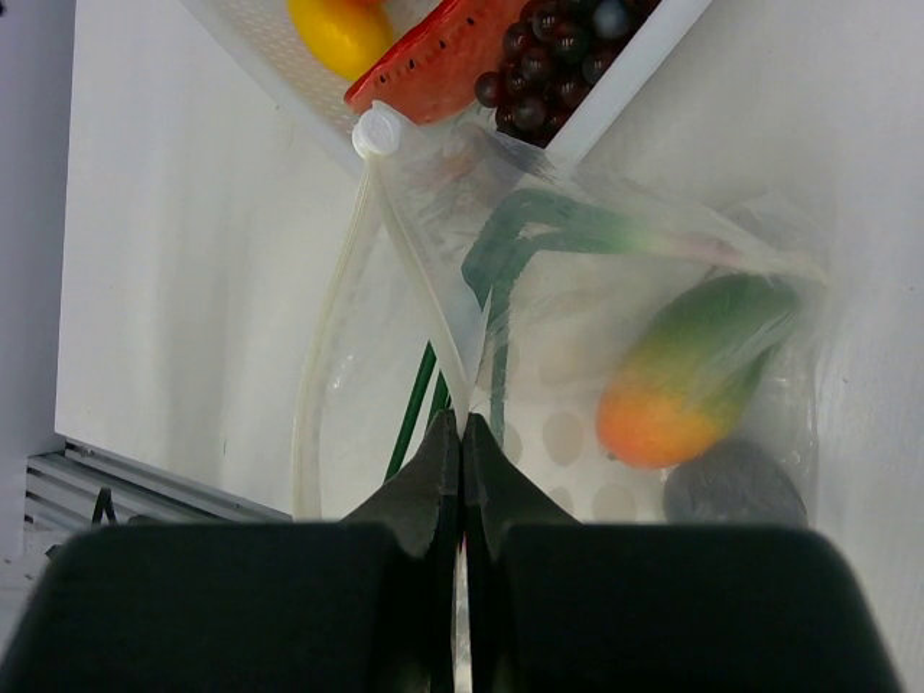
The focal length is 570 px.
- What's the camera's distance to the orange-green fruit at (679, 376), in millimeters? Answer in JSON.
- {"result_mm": 282}
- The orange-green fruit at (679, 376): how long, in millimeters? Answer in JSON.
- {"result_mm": 116}
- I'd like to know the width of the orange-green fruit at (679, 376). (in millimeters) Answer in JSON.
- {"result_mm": 60}
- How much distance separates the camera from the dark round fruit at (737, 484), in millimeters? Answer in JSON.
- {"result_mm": 309}
